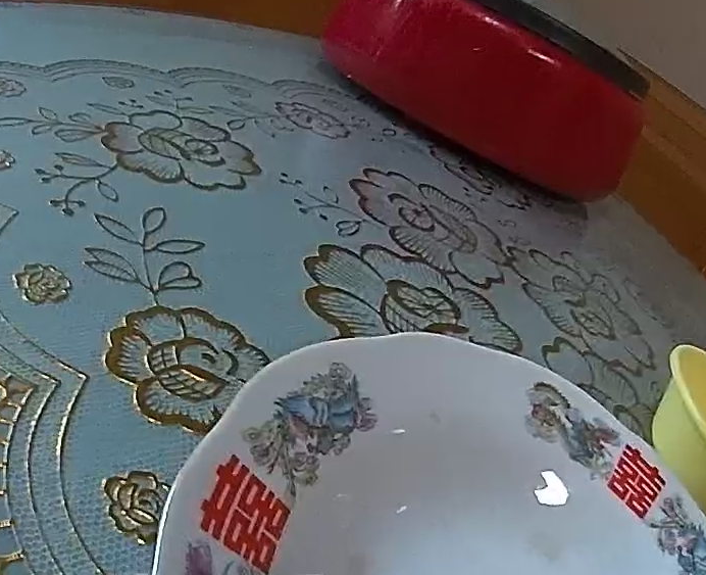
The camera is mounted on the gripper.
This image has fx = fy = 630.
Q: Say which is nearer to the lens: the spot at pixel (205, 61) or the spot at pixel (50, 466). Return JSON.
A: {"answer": "spot at pixel (50, 466)"}
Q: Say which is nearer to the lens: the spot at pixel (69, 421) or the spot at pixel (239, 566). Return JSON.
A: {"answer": "spot at pixel (239, 566)"}
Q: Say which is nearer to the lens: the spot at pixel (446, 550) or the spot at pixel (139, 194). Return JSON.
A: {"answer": "spot at pixel (446, 550)"}
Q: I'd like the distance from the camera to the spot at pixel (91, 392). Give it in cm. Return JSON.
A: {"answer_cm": 16.9}
